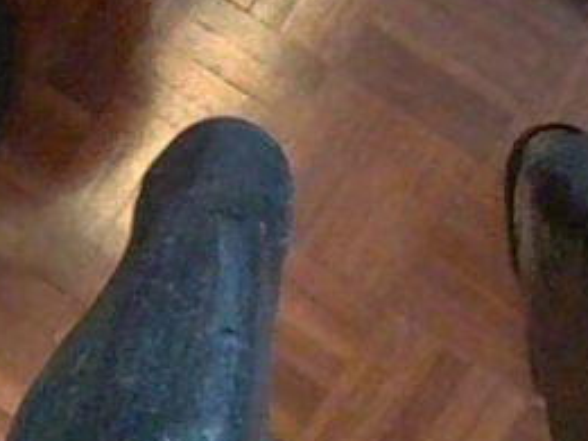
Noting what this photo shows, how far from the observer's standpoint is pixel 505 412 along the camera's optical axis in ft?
2.226

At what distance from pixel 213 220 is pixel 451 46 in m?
0.596

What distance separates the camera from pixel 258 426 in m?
0.066

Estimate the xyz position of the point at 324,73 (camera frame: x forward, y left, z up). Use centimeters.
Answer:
(66.4, -2.1, 10.8)

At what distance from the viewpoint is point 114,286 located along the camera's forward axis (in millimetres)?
72

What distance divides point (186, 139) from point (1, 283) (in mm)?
664

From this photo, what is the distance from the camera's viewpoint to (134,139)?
27.24 inches

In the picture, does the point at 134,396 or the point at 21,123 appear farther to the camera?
the point at 21,123

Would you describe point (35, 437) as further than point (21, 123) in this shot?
No

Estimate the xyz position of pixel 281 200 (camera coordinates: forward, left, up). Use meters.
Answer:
(0.092, 0.001, 0.002)

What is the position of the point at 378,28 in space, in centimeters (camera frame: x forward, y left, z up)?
(65.3, -6.0, 13.9)

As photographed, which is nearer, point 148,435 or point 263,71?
point 148,435

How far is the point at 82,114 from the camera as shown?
69.5 centimetres

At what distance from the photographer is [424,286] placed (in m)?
0.672

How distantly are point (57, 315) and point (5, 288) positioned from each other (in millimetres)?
45

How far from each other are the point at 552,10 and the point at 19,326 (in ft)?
1.530

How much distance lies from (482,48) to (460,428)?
0.912 ft

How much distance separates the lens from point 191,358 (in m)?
0.063

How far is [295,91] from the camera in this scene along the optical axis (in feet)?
2.196

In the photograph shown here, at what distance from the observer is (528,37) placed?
2.100 ft
